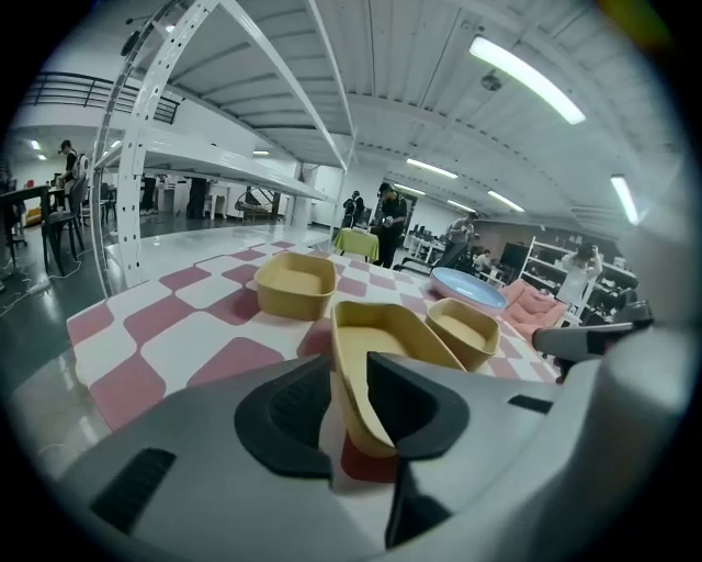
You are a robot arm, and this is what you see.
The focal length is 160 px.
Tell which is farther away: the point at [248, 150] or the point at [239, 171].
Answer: point at [248, 150]
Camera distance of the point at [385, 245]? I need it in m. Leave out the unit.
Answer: 2.58
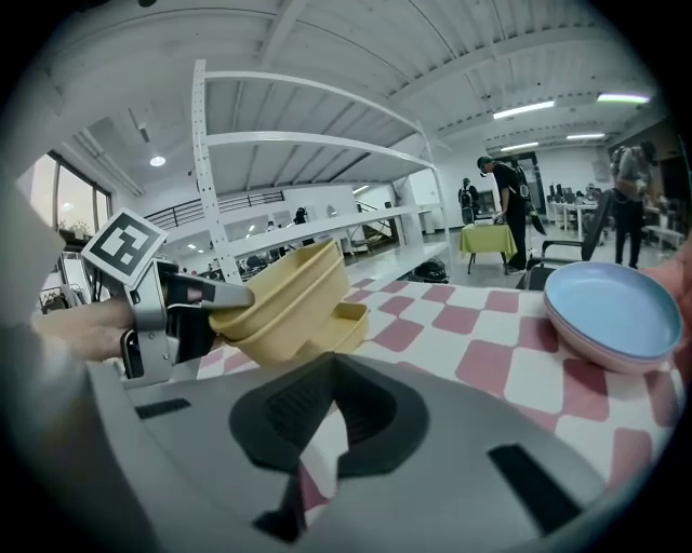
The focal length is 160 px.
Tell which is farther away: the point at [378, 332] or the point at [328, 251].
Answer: point at [378, 332]
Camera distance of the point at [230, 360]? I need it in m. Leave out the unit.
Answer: 0.31
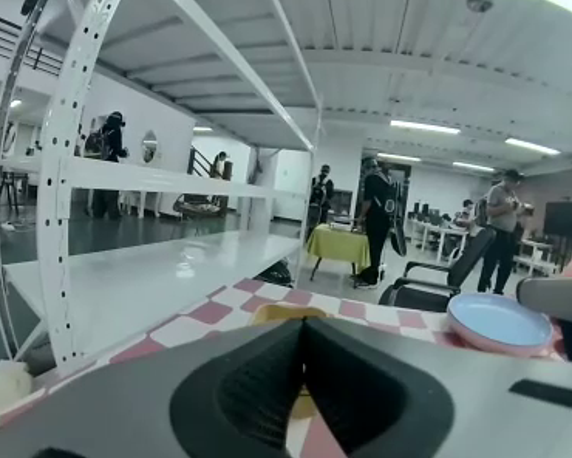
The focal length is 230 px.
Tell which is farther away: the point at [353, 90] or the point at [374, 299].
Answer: point at [353, 90]
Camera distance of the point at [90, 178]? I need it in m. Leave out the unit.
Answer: 0.32
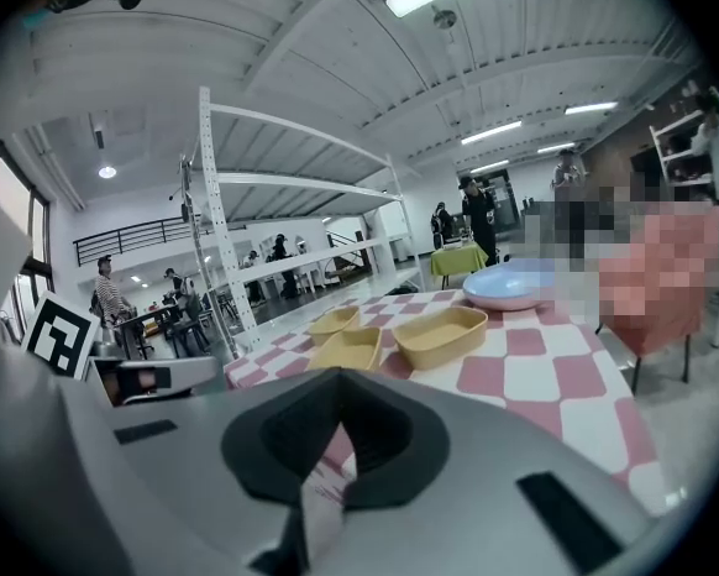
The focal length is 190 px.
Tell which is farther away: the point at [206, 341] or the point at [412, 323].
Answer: point at [206, 341]
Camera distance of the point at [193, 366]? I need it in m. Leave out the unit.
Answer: 0.13
